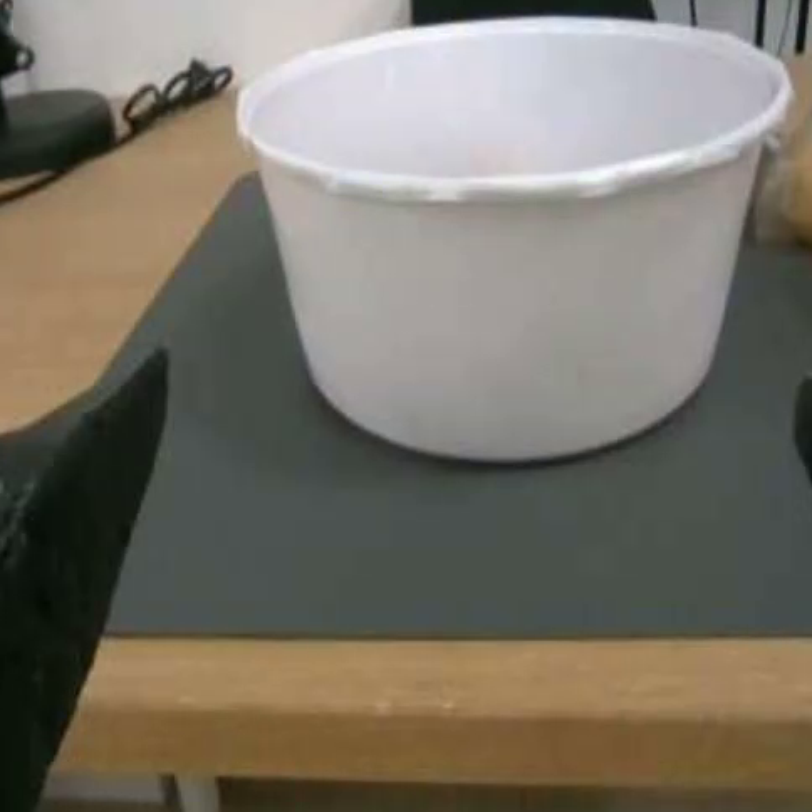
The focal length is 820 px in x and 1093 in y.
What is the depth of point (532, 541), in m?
0.28
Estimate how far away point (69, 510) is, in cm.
9.9
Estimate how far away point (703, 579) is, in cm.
26.0
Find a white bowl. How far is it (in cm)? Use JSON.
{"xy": [509, 200], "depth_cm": 24.7}
